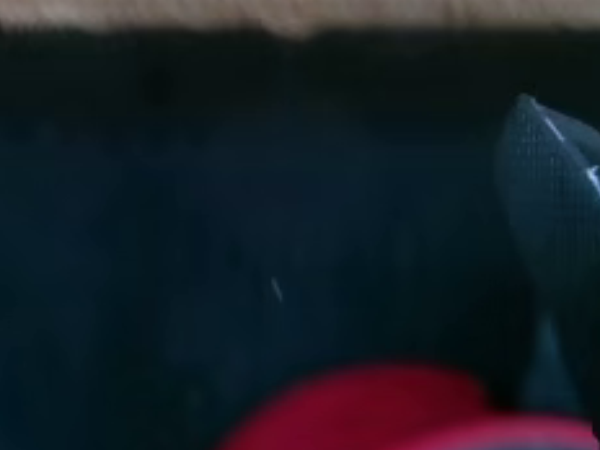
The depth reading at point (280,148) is 24 cm.
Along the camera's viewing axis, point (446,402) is 23 cm out.
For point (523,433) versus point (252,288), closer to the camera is point (523,433).
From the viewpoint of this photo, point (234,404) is 25 cm away.
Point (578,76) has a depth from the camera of 27 cm.
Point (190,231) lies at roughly 24 cm from the camera.
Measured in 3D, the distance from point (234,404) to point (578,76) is 14 cm.
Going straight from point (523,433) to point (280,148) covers 10 cm.
